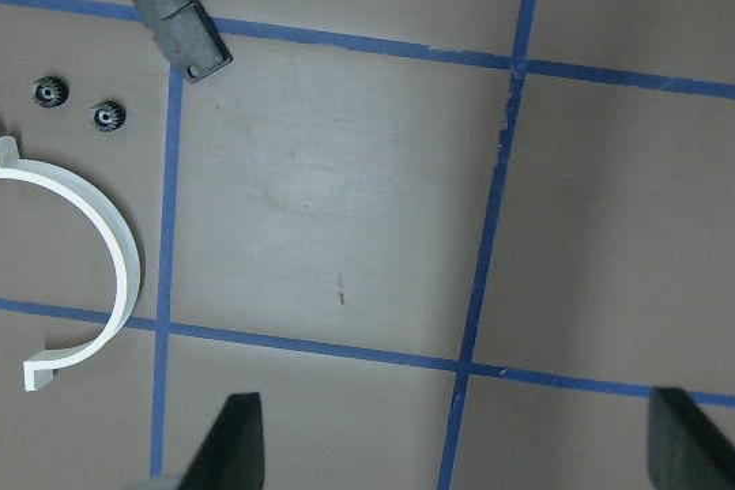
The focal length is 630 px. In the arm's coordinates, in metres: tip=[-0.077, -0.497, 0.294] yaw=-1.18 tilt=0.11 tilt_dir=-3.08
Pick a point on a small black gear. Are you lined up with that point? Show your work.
Small black gear: at (49, 89)
Going straight down, the gripper lands at: (436, 166)
Offset right in the image: about -0.274 m
Offset up in the image: about 0.063 m
Image right, in the arm's axes = (cos(yaw), sin(yaw)) = (cos(-1.18), sin(-1.18)) = (0.381, -0.925)
Image up, in the arm's axes = (-sin(yaw), cos(yaw)) = (0.925, 0.381)
Move = offset right * image right + offset up * image up = -0.274 * (0.381, -0.925) + 0.063 * (0.925, 0.381) = (-0.046, 0.277) m
New position = tip + move = (-0.077, -0.497) + (-0.046, 0.277) = (-0.123, -0.220) m
Length of the move = sqrt((-0.046)^2 + 0.277^2) = 0.281 m
Lined up (within 0.02 m)? 0.281 >= 0.02, so no
